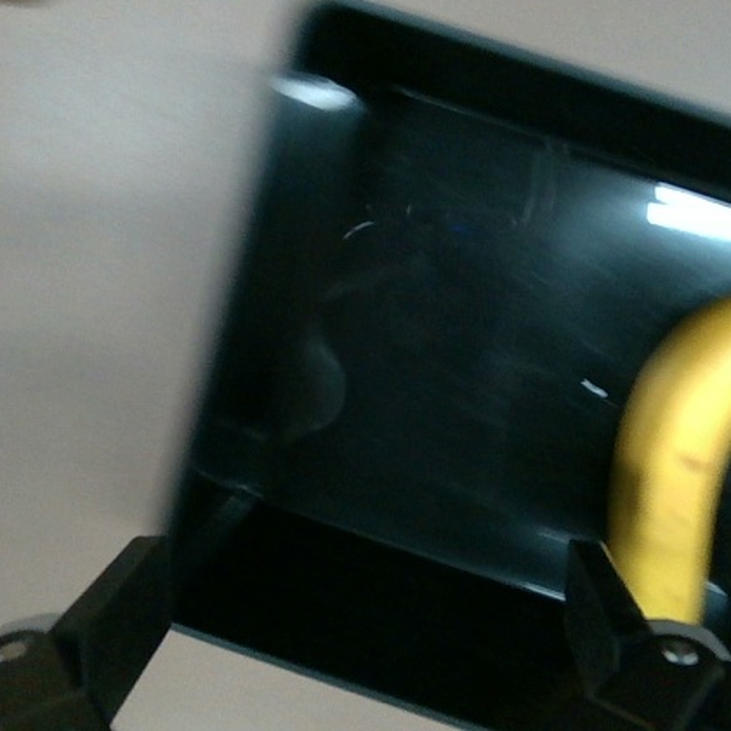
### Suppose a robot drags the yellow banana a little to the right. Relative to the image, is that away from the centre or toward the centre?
away from the centre

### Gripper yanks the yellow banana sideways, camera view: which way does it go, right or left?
left

